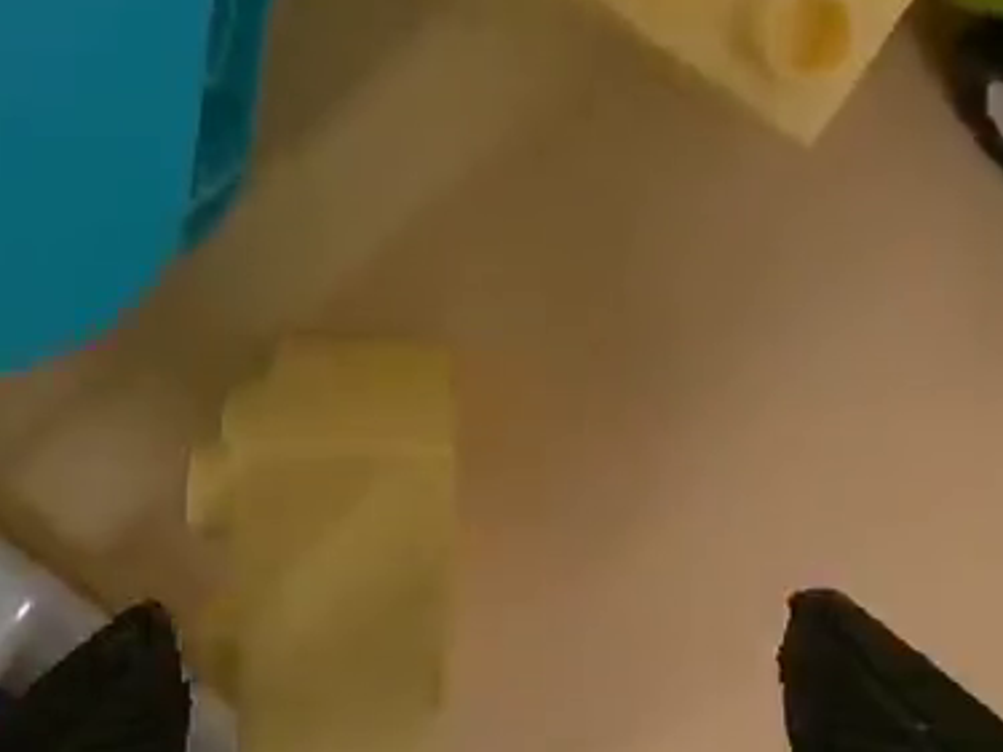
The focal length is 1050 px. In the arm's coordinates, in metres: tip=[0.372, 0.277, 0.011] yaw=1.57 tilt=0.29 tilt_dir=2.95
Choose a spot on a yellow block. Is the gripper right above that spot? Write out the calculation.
Yellow block: pixel (341, 627)
Spot straight below the gripper: (472, 513)
Error right in the image ~ -0.014 m
Error up in the image ~ 0.002 m
Image right, in the arm's axes = (cos(yaw), sin(yaw)) = (cos(1.57), sin(1.57)) = (0.001, 1.000)
Image up, in the arm's axes = (-sin(yaw), cos(yaw)) = (-1.000, 0.001)
Move = error right * image right + error up * image up = -0.014 * (0.001, 1.000) + 0.002 * (-1.000, 0.001) = (-0.002, -0.014) m
Target = tip + move = (0.372, 0.277) + (-0.002, -0.014) = (0.370, 0.263) m
Distance to move = sqrt((-0.002)**2 + (-0.014)**2) = 0.014 m
Lined up (within 0.02 m)? 0.014 < 0.02, so yes
